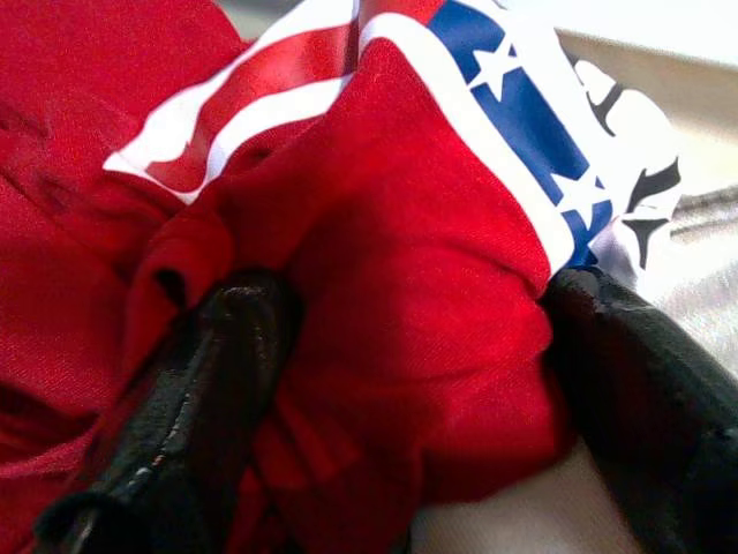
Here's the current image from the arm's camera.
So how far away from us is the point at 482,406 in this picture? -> 3.1 in
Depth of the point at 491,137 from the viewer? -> 3.5 in
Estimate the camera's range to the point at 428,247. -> 3.2 in
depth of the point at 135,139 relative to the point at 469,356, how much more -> 1.0 in
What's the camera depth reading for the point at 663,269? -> 3.8 in
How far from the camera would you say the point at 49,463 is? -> 3.0 in
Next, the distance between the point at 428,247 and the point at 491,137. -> 1.0 in
